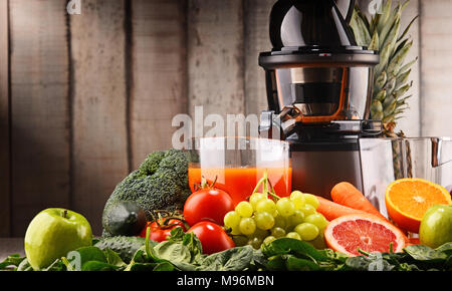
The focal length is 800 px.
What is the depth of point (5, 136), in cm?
144.3
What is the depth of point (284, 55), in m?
1.100
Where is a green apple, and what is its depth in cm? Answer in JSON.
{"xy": [55, 236], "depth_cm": 83.5}
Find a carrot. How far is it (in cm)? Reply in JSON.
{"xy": [354, 199], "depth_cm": 104.6}
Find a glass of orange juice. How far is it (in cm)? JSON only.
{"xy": [240, 165], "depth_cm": 103.7}
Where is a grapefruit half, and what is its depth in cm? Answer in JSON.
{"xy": [363, 235], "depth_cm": 89.6}
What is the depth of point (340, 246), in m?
0.875
